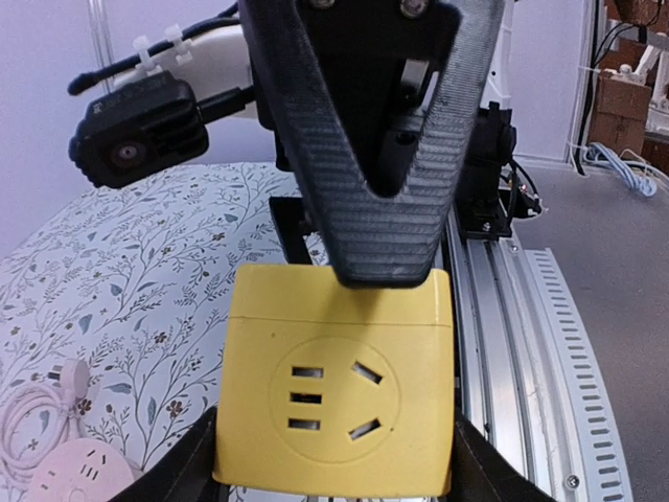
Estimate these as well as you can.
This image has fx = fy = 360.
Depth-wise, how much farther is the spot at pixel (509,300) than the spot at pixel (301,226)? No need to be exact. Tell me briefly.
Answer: 16 centimetres.
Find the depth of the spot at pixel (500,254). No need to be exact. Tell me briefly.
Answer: Around 39 centimetres.
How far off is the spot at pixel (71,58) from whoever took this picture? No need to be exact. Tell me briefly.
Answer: 57 centimetres.
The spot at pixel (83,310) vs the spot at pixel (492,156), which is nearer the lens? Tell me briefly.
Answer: The spot at pixel (83,310) is nearer the lens.
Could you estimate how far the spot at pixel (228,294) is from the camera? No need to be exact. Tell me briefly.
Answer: Looks like 37 centimetres.
